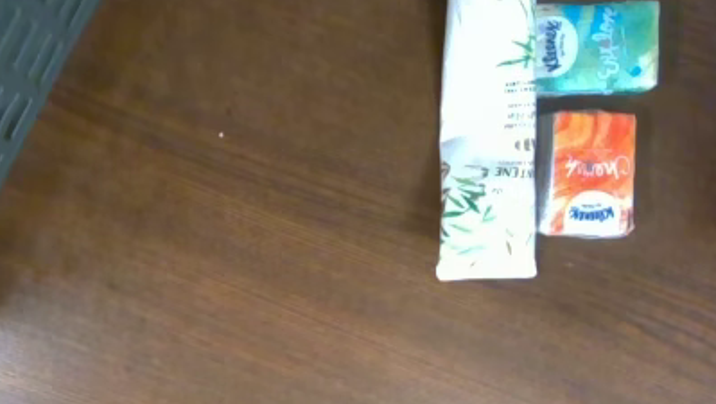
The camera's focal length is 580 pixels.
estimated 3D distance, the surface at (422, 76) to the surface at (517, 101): 66 mm.
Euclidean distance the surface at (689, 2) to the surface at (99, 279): 420 mm.
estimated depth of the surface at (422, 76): 387 mm.
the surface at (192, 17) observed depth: 370 mm.
